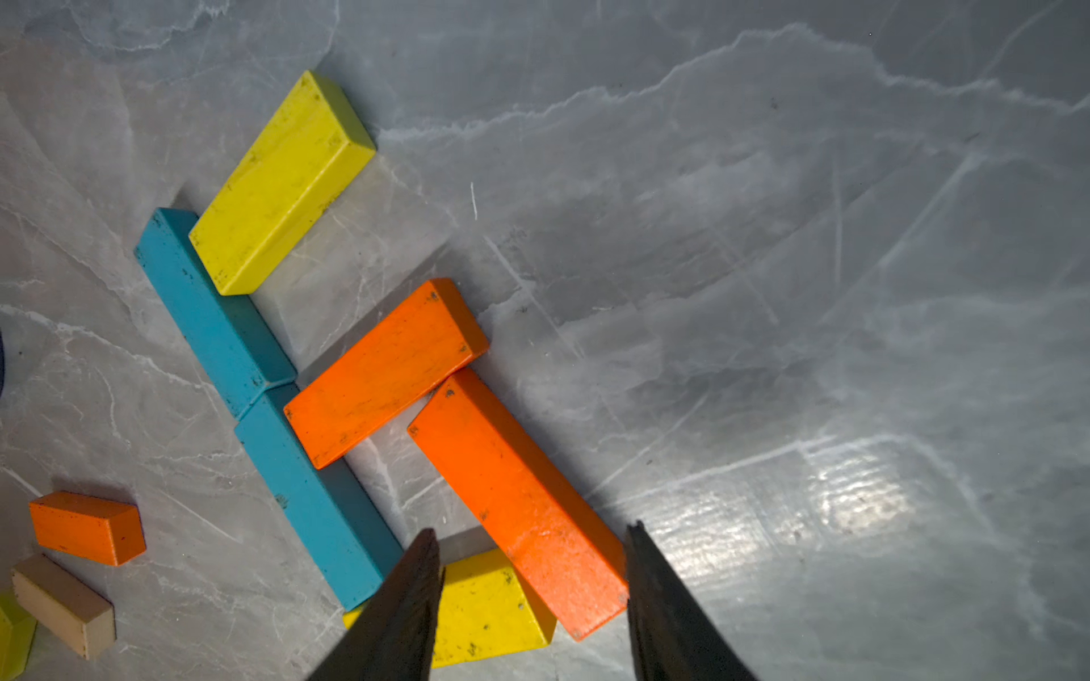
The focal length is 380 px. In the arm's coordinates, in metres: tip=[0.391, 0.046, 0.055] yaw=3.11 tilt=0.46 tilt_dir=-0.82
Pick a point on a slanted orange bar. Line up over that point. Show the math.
Slanted orange bar: at (518, 483)
Going straight down, the gripper lands at: (577, 467)
Gap right in the picture ≈ -0.016 m
Gap up in the picture ≈ -0.002 m
Picture right, in the arm's axes = (cos(yaw), sin(yaw)) = (cos(3.11), sin(3.11)) = (-1.000, 0.032)
Picture up, in the arm's axes = (-sin(yaw), cos(yaw)) = (-0.032, -1.000)
Move = gap right × picture right + gap up × picture up = -0.016 × (-1.000, 0.032) + (-0.002) × (-0.032, -1.000) = (0.016, 0.001) m
Target = tip + move = (0.391, 0.046) + (0.016, 0.001) = (0.407, 0.047) m
Distance to move = √(0.016² + 0.001²) = 0.016 m
Lined up before the move (within 0.02 m)? 0.016 < 0.02, so yes
